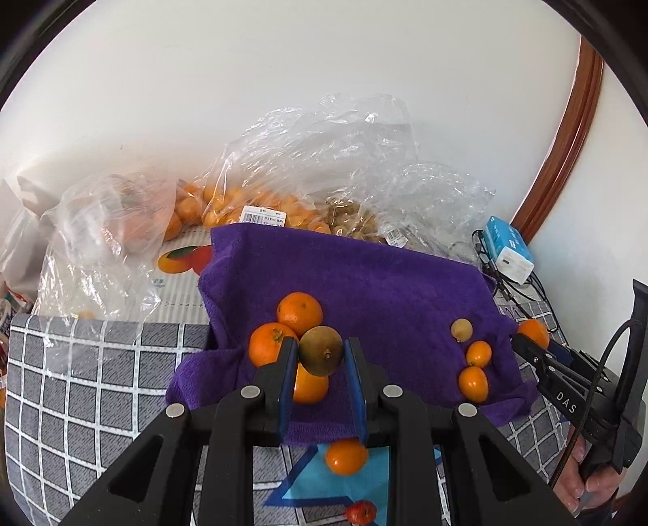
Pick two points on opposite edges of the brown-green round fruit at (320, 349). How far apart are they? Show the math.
Real size: about 2.5 cm
Endpoints: (320, 325), (320, 376)
Size in the image = 376 - 325 = 51 px
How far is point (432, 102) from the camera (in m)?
0.290
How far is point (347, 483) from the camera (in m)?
0.148
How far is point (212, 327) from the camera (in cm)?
18.1
